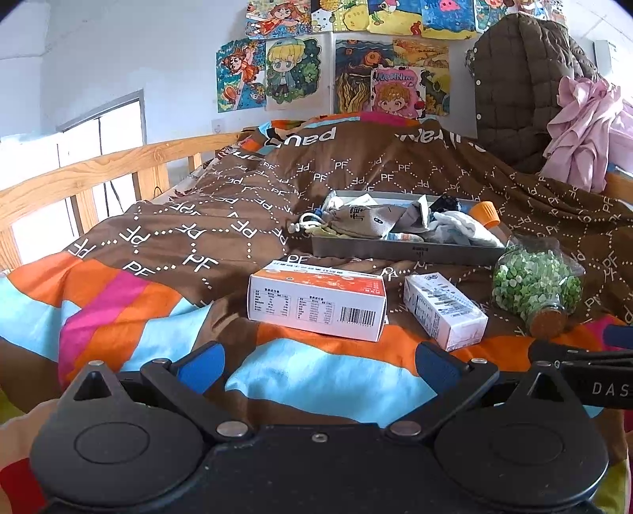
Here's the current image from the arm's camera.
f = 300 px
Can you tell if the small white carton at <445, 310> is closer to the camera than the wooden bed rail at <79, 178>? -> yes
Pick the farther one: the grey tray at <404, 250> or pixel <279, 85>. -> pixel <279, 85>
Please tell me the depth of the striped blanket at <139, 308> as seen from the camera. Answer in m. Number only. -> 0.237
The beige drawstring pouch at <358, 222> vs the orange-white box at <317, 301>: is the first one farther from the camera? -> yes
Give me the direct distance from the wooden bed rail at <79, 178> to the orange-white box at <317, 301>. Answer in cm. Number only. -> 46.5
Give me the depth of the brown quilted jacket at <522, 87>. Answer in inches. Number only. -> 25.7
